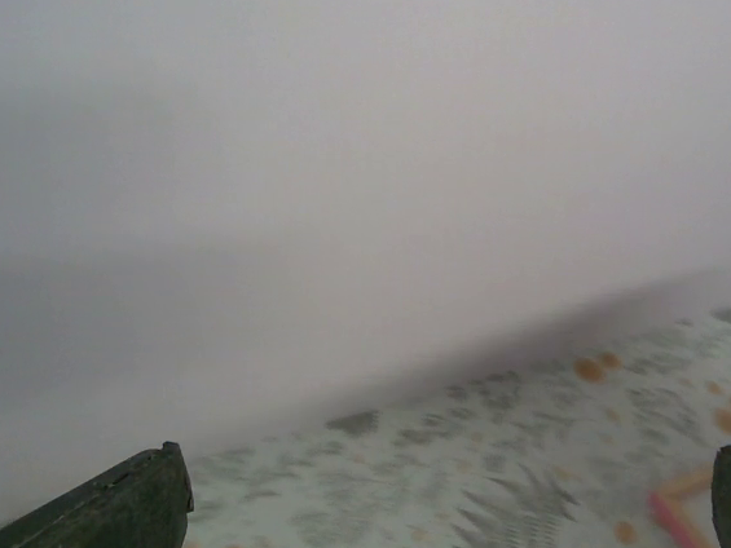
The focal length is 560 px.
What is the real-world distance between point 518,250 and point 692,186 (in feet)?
0.72

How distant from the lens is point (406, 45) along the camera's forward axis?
336mm

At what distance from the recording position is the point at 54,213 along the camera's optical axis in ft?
1.10

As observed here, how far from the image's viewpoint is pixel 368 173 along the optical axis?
1.293 feet

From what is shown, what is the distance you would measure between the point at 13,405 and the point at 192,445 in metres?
0.16

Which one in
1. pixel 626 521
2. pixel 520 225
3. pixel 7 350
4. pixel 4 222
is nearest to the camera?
pixel 4 222

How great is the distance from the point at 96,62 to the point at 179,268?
0.14 meters

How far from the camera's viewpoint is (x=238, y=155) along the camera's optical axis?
1.153 feet

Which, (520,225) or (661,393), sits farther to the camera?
(661,393)

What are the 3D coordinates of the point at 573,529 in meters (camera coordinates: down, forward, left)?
(0.251, 0.526, -0.204)

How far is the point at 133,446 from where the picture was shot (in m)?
0.51

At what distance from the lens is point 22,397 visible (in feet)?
1.39

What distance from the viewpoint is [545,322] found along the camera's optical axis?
0.64 m

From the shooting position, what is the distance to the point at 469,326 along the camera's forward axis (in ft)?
1.90

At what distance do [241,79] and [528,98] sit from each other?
20.4cm

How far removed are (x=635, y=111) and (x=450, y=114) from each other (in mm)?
183

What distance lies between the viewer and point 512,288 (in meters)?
0.56

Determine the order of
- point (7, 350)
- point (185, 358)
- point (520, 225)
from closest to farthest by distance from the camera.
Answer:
point (7, 350) < point (185, 358) < point (520, 225)

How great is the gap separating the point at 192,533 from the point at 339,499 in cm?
12.9

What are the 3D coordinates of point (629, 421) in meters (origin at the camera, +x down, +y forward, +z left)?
(0.176, 0.629, -0.313)

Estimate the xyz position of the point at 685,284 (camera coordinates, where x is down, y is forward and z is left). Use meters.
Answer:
(0.015, 0.704, -0.430)

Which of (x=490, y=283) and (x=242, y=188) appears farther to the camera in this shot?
(x=490, y=283)

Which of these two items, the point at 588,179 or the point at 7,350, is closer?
the point at 7,350
